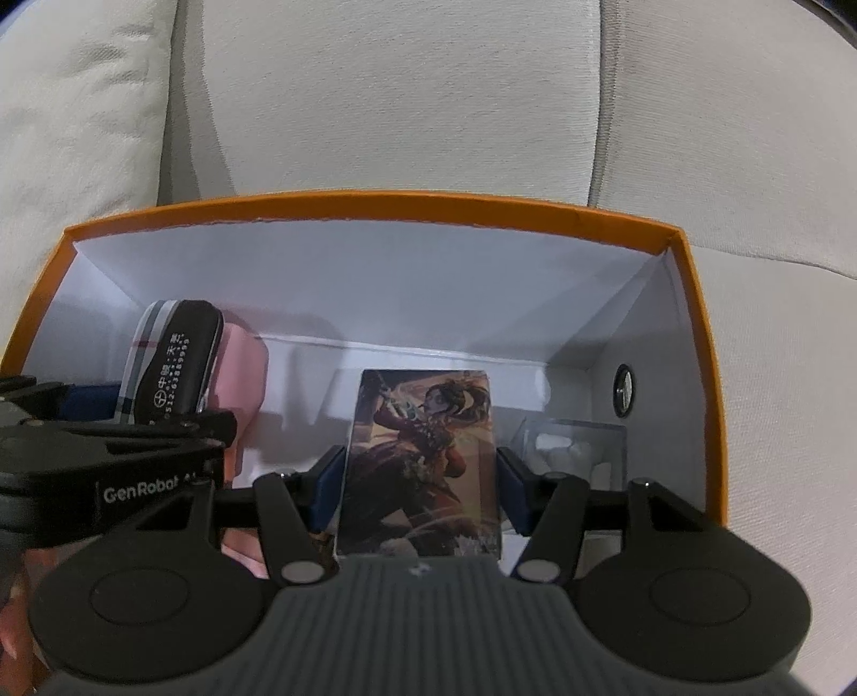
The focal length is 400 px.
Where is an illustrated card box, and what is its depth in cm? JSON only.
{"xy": [423, 461], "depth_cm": 12.0}
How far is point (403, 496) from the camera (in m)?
0.12
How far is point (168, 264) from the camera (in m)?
0.17
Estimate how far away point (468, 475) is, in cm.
11.8
